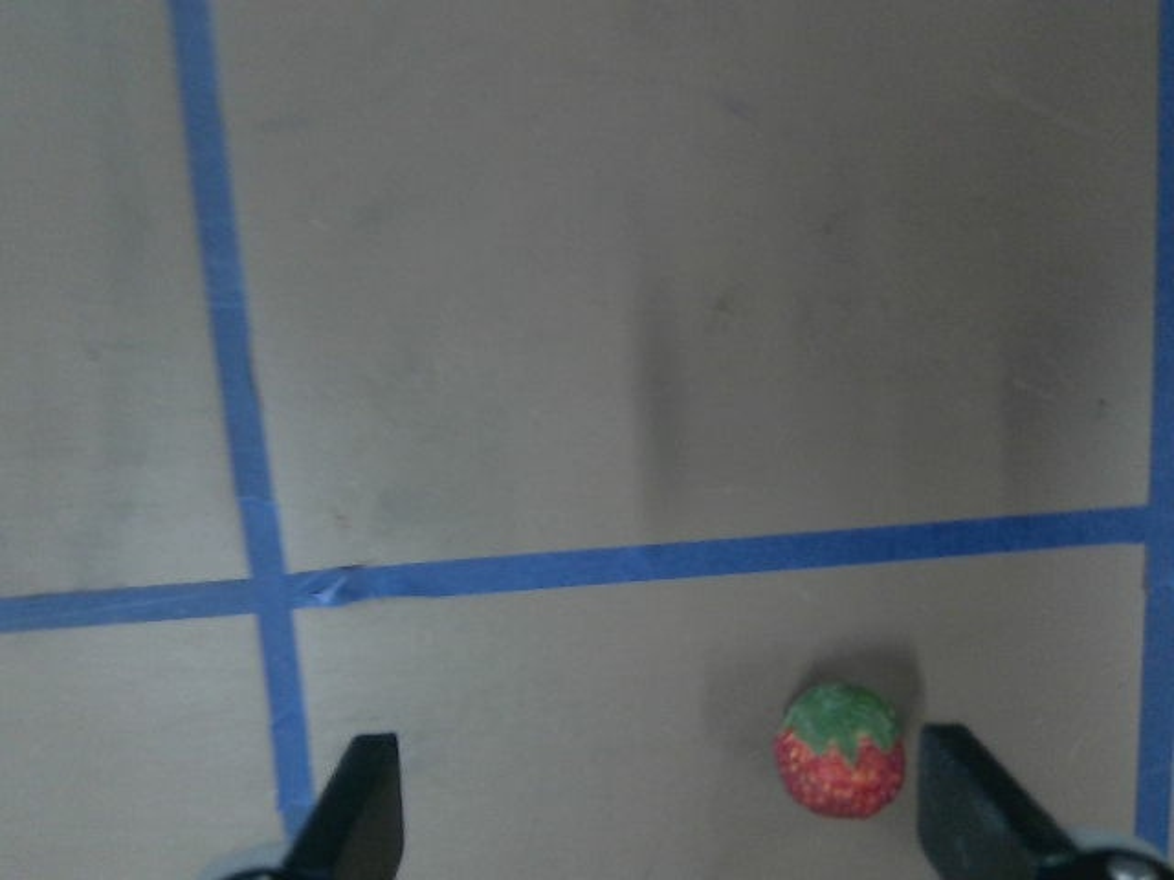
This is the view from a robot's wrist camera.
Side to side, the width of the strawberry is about 1.2in.
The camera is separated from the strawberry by 8.1in.
